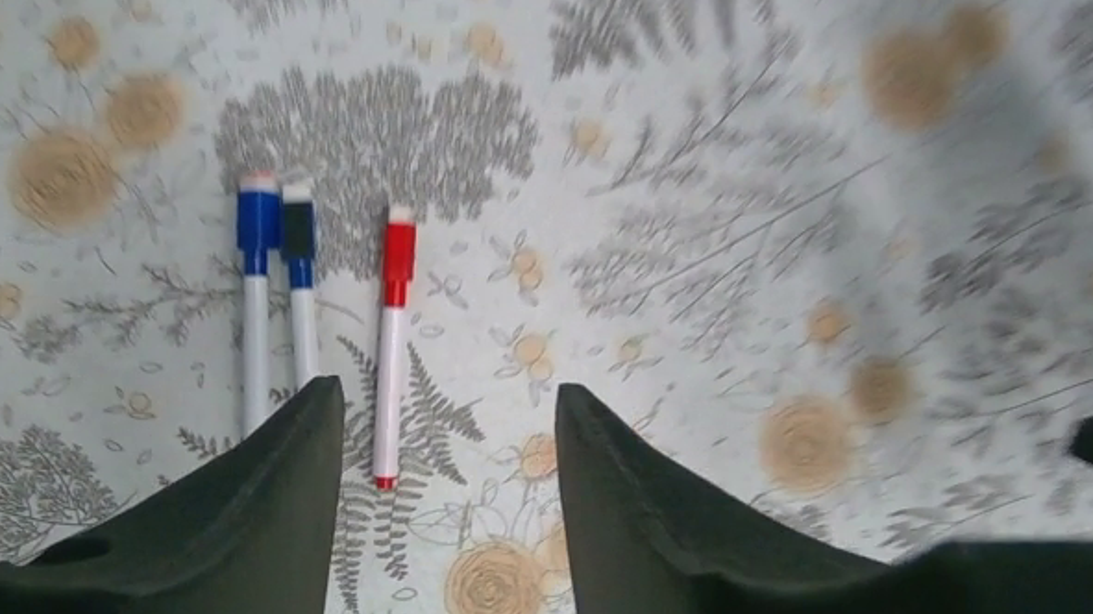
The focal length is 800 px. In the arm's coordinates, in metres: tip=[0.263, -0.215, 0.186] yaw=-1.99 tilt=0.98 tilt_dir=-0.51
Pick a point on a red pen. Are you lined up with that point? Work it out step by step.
Red pen: at (391, 381)
Spot straight below the gripper: (401, 386)
Gap right in the image ≈ -0.005 m
Gap up in the image ≈ 0.002 m
Image right, in the arm's axes = (cos(yaw), sin(yaw)) = (cos(-1.99), sin(-1.99)) = (-0.407, -0.913)
Image up, in the arm's axes = (-sin(yaw), cos(yaw)) = (0.913, -0.407)
Move = gap right × image right + gap up × image up = -0.005 × (-0.407, -0.913) + 0.002 × (0.913, -0.407) = (0.004, 0.004) m
New position = tip + move = (0.263, -0.215) + (0.004, 0.004) = (0.267, -0.211) m
Distance to move = √(0.004² + 0.004²) = 0.006 m
Lined up (within 0.02 m)? 0.006 < 0.02, so yes
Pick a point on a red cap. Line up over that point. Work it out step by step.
Red cap: at (398, 252)
Spot straight below the gripper: (401, 386)
Gap right in the image ≈ -0.003 m
Gap up in the image ≈ 0.052 m
Image right, in the arm's axes = (cos(yaw), sin(yaw)) = (cos(-1.99), sin(-1.99)) = (-0.407, -0.913)
Image up, in the arm's axes = (-sin(yaw), cos(yaw)) = (0.913, -0.407)
Move = gap right × image right + gap up × image up = -0.003 × (-0.407, -0.913) + 0.052 × (0.913, -0.407) = (0.049, -0.018) m
New position = tip + move = (0.263, -0.215) + (0.049, -0.018) = (0.312, -0.233) m
Distance to move = √(0.049² + (-0.018)²) = 0.052 m
Lined up before the move (within 0.02 m)? 0.052 ≥ 0.02, so no
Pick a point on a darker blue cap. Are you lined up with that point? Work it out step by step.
Darker blue cap: at (298, 237)
Spot straight below the gripper: (401, 386)
Gap right in the image ≈ -0.041 m
Gap up in the image ≈ 0.057 m
Image right, in the arm's axes = (cos(yaw), sin(yaw)) = (cos(-1.99), sin(-1.99)) = (-0.407, -0.913)
Image up, in the arm's axes = (-sin(yaw), cos(yaw)) = (0.913, -0.407)
Move = gap right × image right + gap up × image up = -0.041 × (-0.407, -0.913) + 0.057 × (0.913, -0.407) = (0.069, 0.014) m
New position = tip + move = (0.263, -0.215) + (0.069, 0.014) = (0.332, -0.201) m
Distance to move = √(0.069² + 0.014²) = 0.070 m
Lined up (within 0.02 m)? 0.070 ≥ 0.02, so no
